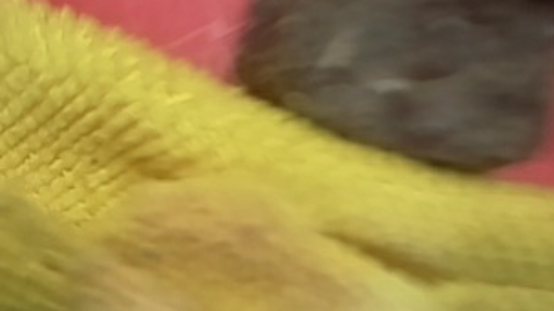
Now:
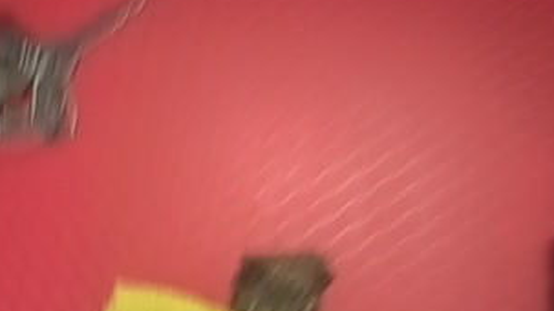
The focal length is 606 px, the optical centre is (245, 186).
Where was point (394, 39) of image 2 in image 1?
out of view
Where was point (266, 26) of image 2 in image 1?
out of view
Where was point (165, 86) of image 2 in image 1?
out of view
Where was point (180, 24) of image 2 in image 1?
out of view
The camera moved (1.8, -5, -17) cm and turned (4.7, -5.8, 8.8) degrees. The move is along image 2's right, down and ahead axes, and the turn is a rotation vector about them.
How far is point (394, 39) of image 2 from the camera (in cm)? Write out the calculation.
Same point in image 1: out of view, so can't triangulate
Depth by eye ~ 29.1 cm
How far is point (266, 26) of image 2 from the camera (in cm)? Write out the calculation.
Same point in image 1: out of view, so can't triangulate
Depth by eye ~ 29.7 cm
